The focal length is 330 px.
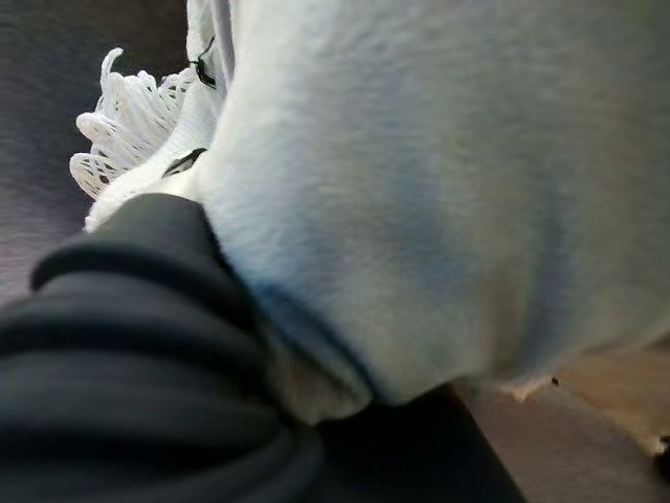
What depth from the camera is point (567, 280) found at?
6.6 centimetres

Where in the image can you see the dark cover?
[135,314]

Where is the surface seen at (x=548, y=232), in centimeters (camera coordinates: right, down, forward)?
(4.5, 0.0, 6.3)

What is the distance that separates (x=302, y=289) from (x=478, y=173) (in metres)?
0.04

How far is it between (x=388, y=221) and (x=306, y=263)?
0.058 feet

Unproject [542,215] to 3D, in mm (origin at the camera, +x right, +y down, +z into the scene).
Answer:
(44, -3, 62)

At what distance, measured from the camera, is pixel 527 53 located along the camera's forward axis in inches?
2.16

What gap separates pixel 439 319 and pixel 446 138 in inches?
1.38

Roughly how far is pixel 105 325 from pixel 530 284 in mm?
75

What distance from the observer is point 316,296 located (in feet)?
0.20

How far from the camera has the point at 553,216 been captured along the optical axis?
6.2 centimetres

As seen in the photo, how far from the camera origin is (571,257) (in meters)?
0.06

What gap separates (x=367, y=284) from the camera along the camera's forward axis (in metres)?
0.06

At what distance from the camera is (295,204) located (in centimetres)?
6.1

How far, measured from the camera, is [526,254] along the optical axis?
6.4 centimetres
